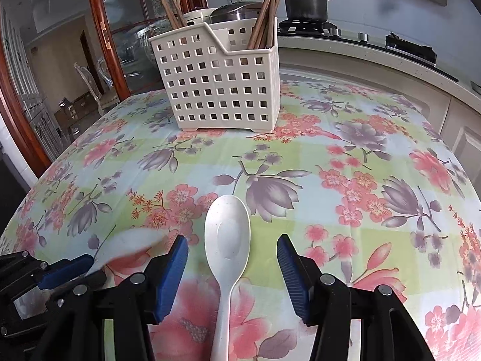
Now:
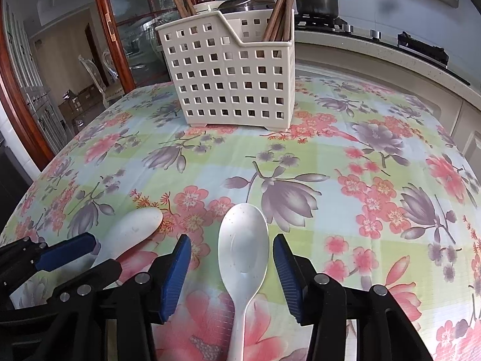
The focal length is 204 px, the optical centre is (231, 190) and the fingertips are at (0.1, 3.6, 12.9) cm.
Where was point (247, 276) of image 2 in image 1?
[231, 262]
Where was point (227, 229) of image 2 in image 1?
[213, 219]
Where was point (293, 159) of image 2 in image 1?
[276, 157]
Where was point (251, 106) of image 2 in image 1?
[238, 110]
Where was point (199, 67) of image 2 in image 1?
[189, 75]
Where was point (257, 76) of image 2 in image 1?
[241, 82]
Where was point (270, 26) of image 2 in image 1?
[254, 34]
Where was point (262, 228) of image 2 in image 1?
[244, 217]
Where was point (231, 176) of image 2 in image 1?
[219, 174]
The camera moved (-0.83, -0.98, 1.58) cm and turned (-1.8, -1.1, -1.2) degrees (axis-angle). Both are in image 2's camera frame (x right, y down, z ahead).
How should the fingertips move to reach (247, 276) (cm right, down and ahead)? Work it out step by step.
In image 1: (231, 262)
Lens distortion: too large to triangulate
Depth by eye ≈ 12.2 cm
Right of the camera ≈ 1.0 cm
Down from the camera ≈ 5.5 cm
From the fingertips = (right, down, depth) - fingertips = (1.0, 5.5, 12.2) - (0.1, 3.6, 12.9) = (0.9, 1.9, -0.7) cm
Between the fingers? maybe
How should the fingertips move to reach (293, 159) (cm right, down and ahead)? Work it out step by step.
In image 1: (276, 157)
Lens distortion: small
Without the rotation = (276, 157) rotated by (1.8, 1.1, 1.2) degrees = (281, 151)
Disparity in x = 281 - 293 = -12 px
Pixels from centre = 281 - 231 = 50 px
Depth = (focal length × move right - pixels from centre × move ahead) / disparity = (204 × (-0.83) - 50 × 1.58) / (-12) = (-169.32 - 79) / (-12) = -248.32 / (-12) = 20.7 cm
Right of the camera ≈ 6.5 cm
Down from the camera ≈ -3.3 cm
From the fingertips = (right, down, depth) - fingertips = (6.5, -3.3, 20.7) - (0.1, 3.6, 12.9) = (6.4, -6.9, 7.8) cm
Between the fingers? no
